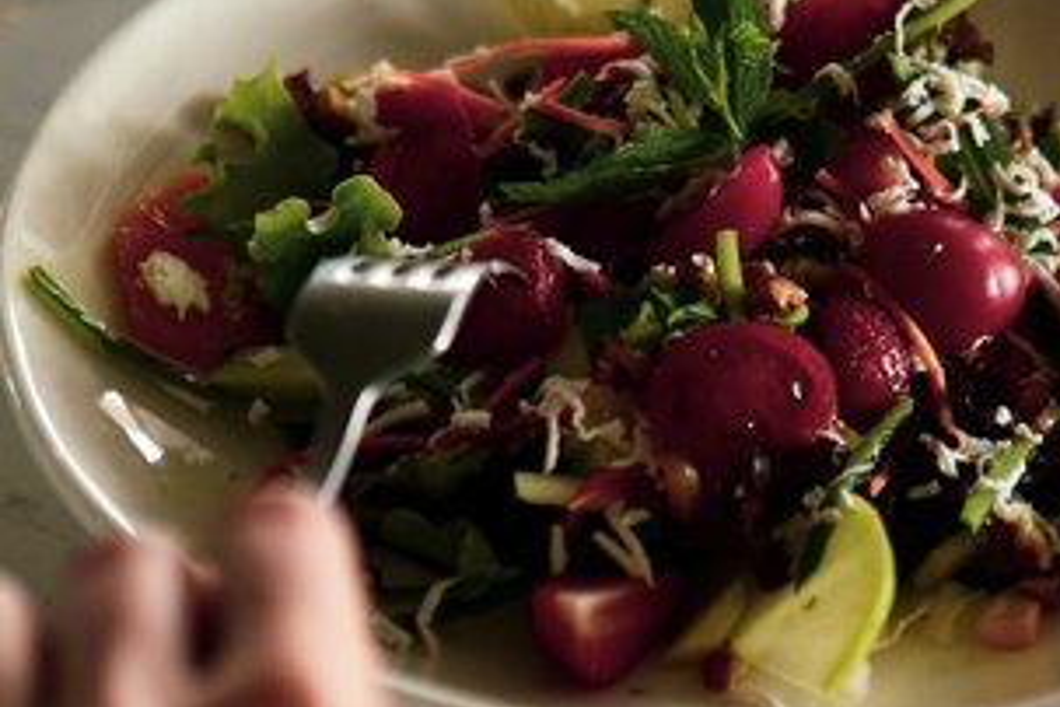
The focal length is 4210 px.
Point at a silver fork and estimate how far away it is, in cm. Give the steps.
Location: (372, 341)
Edge pixels: (306, 477), (421, 260)
Size in the image = √((421 − 306)² + (477 − 260)²) = 246 px
True size ≈ 4.2 cm
Distance = focal length × true size / size in the image = 4210 × 4.2 / 246 = 71.9 cm
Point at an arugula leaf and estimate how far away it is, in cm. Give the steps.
Location: (166, 372)
Edge pixels: (22, 281), (316, 404)
Size in the image = √((316 − 22)² + (404 − 281)²) = 319 px
True size ≈ 5.8 cm
Distance = focal length × true size / size in the image = 4210 × 5.8 / 319 = 76.5 cm
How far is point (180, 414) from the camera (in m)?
0.765
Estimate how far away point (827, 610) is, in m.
0.714
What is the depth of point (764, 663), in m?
0.713
